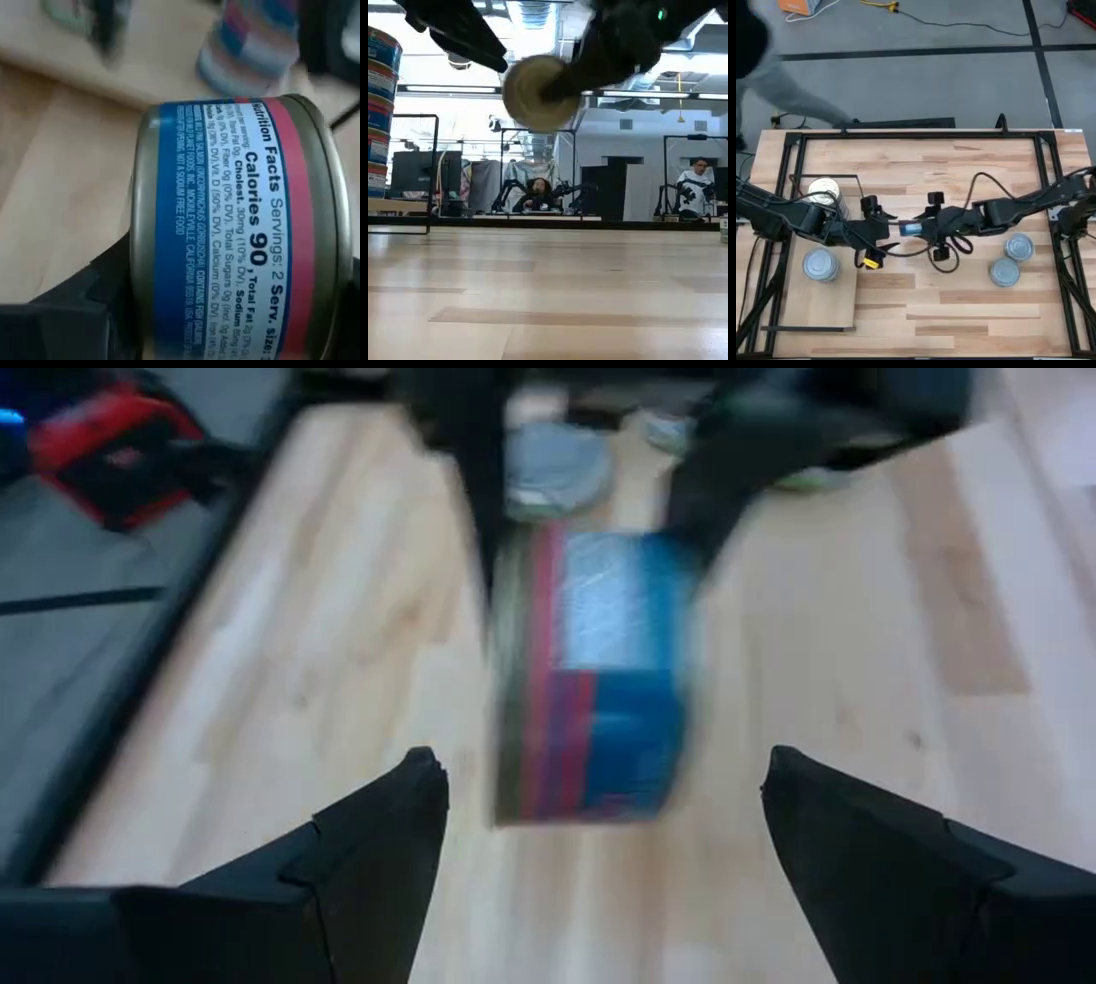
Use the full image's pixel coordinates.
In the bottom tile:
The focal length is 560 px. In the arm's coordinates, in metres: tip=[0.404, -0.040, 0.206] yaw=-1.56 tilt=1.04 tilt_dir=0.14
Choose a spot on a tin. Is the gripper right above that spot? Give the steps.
Tin: at (590, 677)
Where the gripper would land: (622, 831)
Gap right in the picture ≈ -0.001 m
Gap up in the picture ≈ 0.022 m
Picture right, in the arm's axes = (cos(yaw), sin(yaw)) = (cos(-1.56), sin(-1.56)) = (0.011, -1.000)
Picture up, in the arm's axes = (-sin(yaw), cos(yaw)) = (1.000, 0.011)
Move = gap right × picture right + gap up × picture up = -0.001 × (0.011, -1.000) + 0.022 × (1.000, 0.011) = (0.022, 0.001) m
New position = tip + move = (0.404, -0.040) + (0.022, 0.001) = (0.426, -0.039) m
Distance to move = √(0.022² + 0.001²) = 0.022 m
Lined up (within 0.02 m)? 0.022 ≥ 0.02, so no
